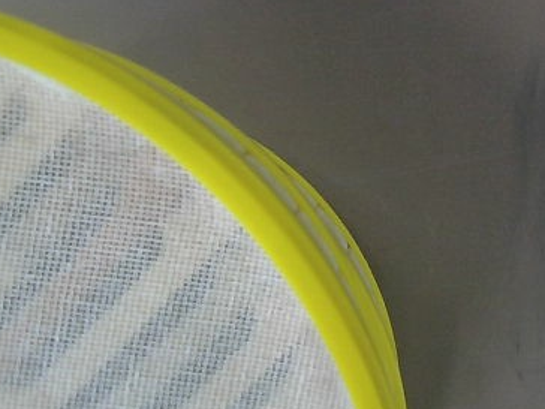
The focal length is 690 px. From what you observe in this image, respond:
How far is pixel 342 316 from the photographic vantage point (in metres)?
0.126

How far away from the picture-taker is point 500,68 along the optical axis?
0.241 m

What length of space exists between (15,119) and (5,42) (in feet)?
0.117

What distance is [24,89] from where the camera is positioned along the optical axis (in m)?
0.162

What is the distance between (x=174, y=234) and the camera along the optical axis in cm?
16.1

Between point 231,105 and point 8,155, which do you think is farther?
point 231,105

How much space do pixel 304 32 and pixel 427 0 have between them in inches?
1.75

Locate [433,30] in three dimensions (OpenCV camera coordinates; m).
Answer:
(0.057, -0.061, 0.243)

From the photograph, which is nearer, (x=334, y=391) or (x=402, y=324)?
(x=334, y=391)

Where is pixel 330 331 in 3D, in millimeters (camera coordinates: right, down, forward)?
(11, 24, 127)

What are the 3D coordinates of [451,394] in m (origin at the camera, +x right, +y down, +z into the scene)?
(0.067, 0.071, 0.251)

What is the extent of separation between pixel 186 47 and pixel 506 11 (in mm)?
114

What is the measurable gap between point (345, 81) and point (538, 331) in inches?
4.55

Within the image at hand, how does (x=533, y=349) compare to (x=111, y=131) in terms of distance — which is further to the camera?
(x=533, y=349)

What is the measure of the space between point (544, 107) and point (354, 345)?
153 mm

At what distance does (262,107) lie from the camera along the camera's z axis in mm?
253

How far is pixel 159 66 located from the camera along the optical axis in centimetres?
25.7

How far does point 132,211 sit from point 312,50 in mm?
113

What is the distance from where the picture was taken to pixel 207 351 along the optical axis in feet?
0.541

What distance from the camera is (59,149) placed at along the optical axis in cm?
16.4

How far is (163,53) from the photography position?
0.256 metres
